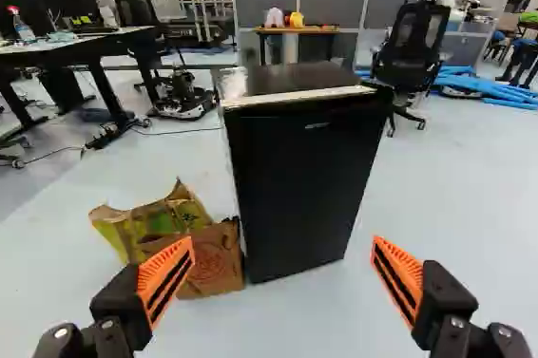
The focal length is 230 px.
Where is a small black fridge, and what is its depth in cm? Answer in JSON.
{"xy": [303, 125], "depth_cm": 56.9}
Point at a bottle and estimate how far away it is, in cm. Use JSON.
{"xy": [27, 36], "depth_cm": 149.3}
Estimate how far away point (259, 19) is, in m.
2.729
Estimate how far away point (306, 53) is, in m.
3.012
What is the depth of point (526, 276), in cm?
102.9
